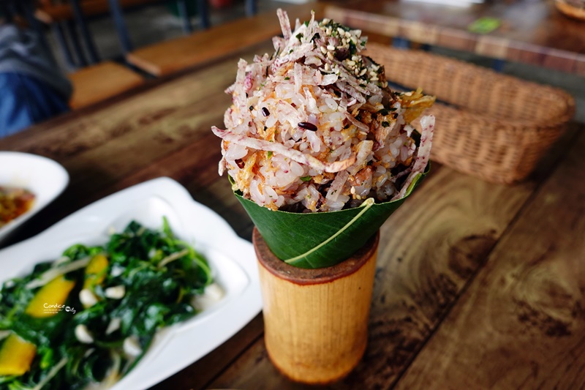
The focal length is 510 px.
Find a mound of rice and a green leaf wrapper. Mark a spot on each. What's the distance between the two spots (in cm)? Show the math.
Mound of rice: pixel (322, 124), depth: about 26.1 cm
Green leaf wrapper: pixel (322, 229), depth: about 27.9 cm
Difference in the image plane: about 5.5 cm
Depth difference = 27.9 - 26.1 = 1.8 cm
Straight-line distance = sqrt(difference in the image plane^2 + depth difference^2) = sqrt(5.5^2 + 1.8^2) = 5.8 cm
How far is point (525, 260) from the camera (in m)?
0.457
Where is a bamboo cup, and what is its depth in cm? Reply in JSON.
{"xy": [316, 313], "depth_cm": 32.2}
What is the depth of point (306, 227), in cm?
27.9
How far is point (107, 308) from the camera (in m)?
0.415
